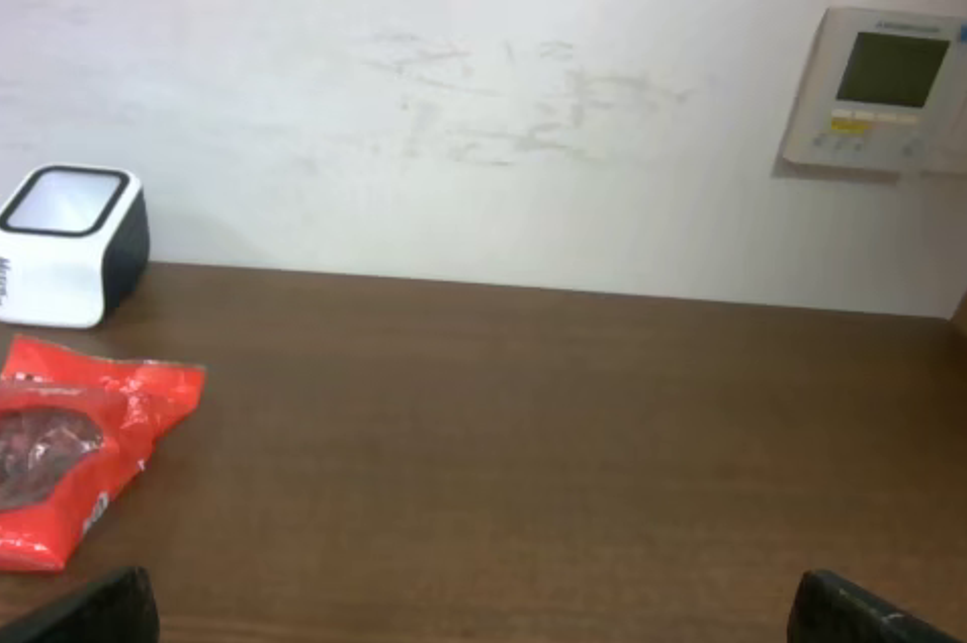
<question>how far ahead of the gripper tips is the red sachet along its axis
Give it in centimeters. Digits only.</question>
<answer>19.4</answer>
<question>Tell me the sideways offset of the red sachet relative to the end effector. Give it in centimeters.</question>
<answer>20.8 left</answer>
